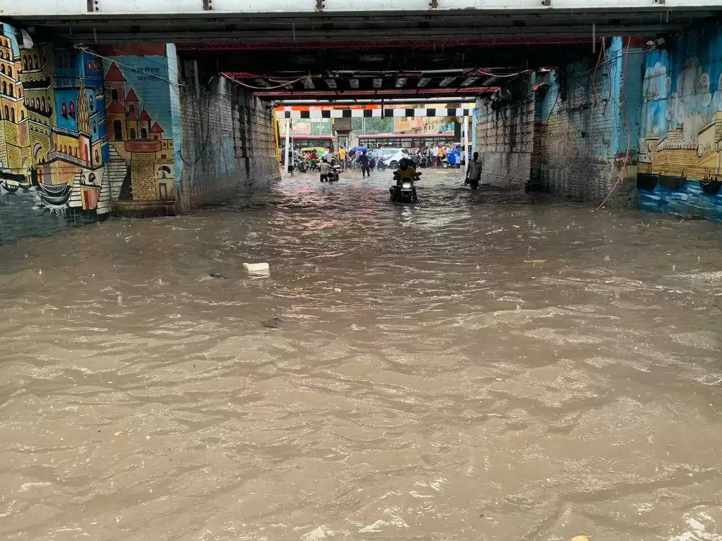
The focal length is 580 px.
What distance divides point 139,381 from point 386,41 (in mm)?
11031

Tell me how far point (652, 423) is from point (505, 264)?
4863 mm

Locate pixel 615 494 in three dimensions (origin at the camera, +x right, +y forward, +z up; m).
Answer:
(1.27, 2.92, -1.12)

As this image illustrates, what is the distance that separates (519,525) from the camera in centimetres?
271

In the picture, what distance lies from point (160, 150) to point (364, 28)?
6.17 metres

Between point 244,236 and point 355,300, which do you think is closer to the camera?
point 355,300

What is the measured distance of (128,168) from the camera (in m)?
14.6

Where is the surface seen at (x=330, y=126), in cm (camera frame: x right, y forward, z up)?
(-359, 6772, 1695)

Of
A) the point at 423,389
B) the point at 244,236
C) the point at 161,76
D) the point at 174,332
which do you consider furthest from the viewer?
the point at 161,76

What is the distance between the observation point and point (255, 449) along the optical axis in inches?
133

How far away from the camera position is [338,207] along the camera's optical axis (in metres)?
17.6

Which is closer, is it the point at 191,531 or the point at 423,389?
the point at 191,531

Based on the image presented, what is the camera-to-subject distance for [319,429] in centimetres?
359

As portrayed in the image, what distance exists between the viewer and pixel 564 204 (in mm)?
16517

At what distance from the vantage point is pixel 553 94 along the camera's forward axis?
1952 centimetres

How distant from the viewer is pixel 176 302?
21.1 ft

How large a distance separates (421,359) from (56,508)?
8.96 ft

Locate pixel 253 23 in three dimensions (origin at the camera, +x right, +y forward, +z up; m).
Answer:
(-2.12, 11.36, 4.90)

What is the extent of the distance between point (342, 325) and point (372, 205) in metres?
12.8

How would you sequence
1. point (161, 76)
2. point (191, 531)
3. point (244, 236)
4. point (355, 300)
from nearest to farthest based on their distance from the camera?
point (191, 531) < point (355, 300) < point (244, 236) < point (161, 76)

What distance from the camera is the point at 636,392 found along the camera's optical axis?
13.2ft

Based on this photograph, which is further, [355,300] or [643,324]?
[355,300]

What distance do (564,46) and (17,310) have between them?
49.3 feet
